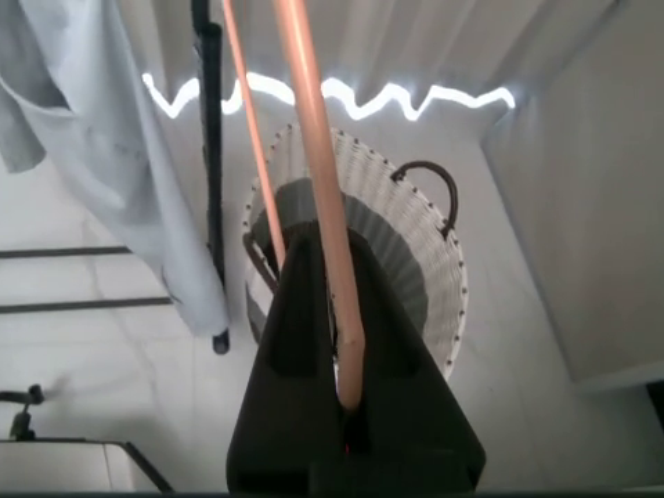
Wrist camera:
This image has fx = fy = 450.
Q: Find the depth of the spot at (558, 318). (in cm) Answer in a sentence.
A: In this image, the depth of the spot at (558, 318) is roughly 129.0 centimeters.
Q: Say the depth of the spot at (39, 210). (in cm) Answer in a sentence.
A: Measured from the camera, the spot at (39, 210) is 109.7 centimeters away.
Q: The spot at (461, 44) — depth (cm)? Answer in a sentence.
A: The camera sees the spot at (461, 44) at a depth of 137.3 centimeters.
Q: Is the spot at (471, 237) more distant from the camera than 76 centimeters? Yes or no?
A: Yes
